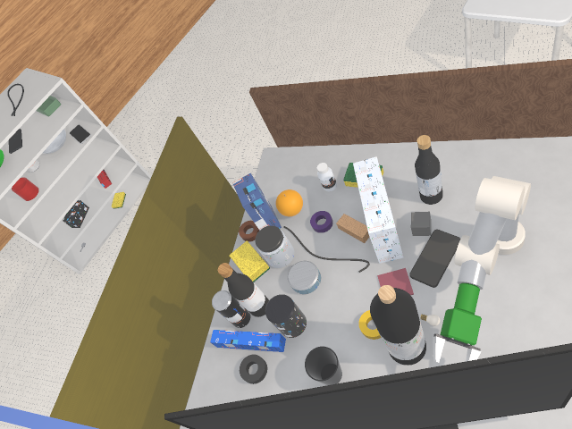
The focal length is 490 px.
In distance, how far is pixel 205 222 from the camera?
5.638 feet

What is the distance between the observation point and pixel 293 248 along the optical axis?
53.12 inches

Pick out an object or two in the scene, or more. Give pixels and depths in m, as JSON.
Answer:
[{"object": "can", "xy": [286, 315], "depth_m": 1.137}, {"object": "box", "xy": [256, 202], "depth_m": 1.291}, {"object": "phone", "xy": [434, 258], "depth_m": 1.204}]

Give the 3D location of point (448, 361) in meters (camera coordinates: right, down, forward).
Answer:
(0.359, 0.325, 1.075)

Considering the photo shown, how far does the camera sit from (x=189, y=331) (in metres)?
1.637

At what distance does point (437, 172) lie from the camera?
1.194 m

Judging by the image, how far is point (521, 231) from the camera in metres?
1.143

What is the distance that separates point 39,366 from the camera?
2.433 m

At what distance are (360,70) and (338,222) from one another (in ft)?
5.789

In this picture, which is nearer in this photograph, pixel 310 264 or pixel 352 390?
pixel 352 390

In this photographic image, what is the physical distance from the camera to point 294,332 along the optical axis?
1.194m

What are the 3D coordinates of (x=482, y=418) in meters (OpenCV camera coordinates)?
(0.359, 0.374, 0.889)

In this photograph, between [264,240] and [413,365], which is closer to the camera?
[413,365]

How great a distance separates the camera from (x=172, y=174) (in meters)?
1.532

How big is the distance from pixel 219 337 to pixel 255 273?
0.634 ft

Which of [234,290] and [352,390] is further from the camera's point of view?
[234,290]

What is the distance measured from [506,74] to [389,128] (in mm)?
377

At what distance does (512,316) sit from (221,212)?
3.536 feet
